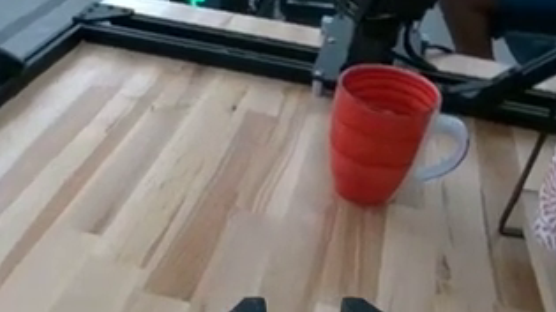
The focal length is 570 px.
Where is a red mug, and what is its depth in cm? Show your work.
Position in the image: (373, 164)
Opposite edges: (399, 69), (399, 185)
Size in the image = 185 - 69 = 116 px
True size ~ 10.0 cm
Depth = focal length * true size / size in the image = 570 * 10.0 / 116 = 49.1 cm
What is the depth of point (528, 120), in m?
0.665
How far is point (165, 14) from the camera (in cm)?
80.4
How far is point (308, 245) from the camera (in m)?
0.475
